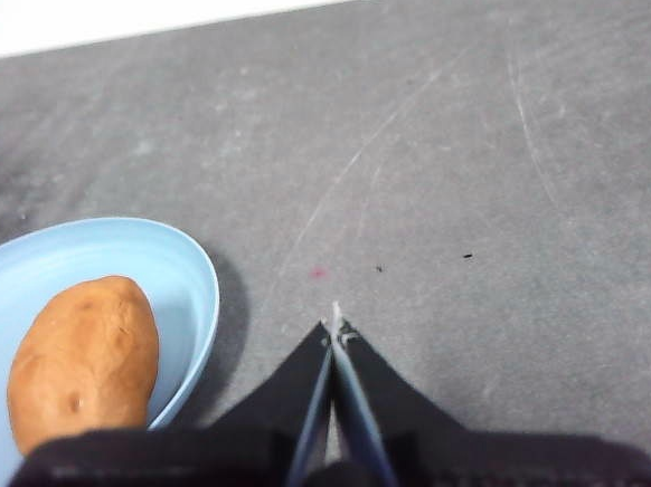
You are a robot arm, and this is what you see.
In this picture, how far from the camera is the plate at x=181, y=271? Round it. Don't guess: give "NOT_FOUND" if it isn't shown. 31 cm
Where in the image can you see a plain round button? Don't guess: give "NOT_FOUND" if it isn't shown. NOT_FOUND
